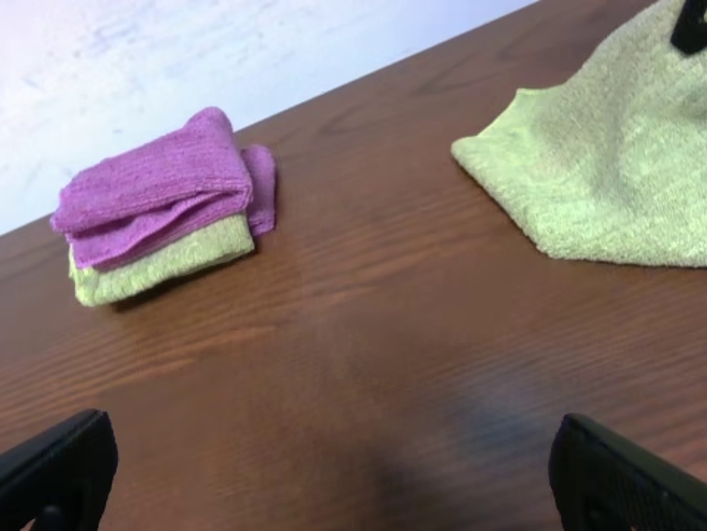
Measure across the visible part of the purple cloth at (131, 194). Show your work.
Physical span ≈ 19.3 cm
Edges: (53, 213), (272, 161)
Span in pixels = sqrt((272 - 53)^2 + (213 - 161)^2) = 225 px
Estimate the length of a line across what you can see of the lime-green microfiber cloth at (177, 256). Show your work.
Physical span ≈ 14.1 cm
Edges: (74, 279), (252, 241)
Span in pixels = sqrt((252 - 74)^2 + (279 - 241)^2) = 182 px
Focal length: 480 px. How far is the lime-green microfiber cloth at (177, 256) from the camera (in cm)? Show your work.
Depth = focal length * physical span / span in pixels = 480 * 14.1 / 182 = 37.2 cm
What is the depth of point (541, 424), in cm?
22.5
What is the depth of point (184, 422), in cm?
29.8
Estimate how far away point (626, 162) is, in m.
0.278
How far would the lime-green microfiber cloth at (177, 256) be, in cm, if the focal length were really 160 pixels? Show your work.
Depth = focal length * physical span / span in pixels = 160 * 14.1 / 182 = 12.4 cm
